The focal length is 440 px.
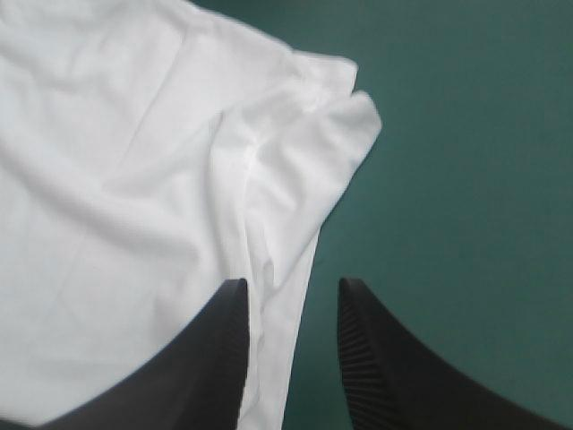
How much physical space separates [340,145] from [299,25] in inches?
4.89

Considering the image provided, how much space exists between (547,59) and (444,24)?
9.0 cm

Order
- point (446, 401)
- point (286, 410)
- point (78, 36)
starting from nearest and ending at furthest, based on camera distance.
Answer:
1. point (446, 401)
2. point (286, 410)
3. point (78, 36)

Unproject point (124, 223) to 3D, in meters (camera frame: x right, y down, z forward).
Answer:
(-0.114, 0.021, 0.316)

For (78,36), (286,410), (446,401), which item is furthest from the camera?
(78,36)

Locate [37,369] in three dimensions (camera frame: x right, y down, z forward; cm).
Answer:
(-15.5, 10.9, 27.9)

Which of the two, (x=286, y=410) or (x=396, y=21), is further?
(x=396, y=21)

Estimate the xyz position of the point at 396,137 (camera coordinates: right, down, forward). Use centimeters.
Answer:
(8.6, -4.4, 34.6)

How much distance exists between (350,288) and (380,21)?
0.341 meters

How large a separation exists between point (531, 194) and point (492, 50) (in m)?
0.134

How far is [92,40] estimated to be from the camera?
37.7cm

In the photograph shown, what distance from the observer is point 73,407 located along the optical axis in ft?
0.897

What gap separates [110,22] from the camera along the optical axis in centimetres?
38.4

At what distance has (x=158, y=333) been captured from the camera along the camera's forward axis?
11.35 inches

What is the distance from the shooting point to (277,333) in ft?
0.939

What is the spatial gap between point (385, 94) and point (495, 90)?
3.55 inches

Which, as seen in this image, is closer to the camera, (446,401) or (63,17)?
(446,401)

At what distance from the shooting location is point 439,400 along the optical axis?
0.216 feet

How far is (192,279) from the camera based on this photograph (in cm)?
30.0

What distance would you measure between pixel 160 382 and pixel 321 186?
10.35 inches

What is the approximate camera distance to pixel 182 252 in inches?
12.13

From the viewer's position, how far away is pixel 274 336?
28.6 centimetres

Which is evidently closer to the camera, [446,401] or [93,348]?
[446,401]
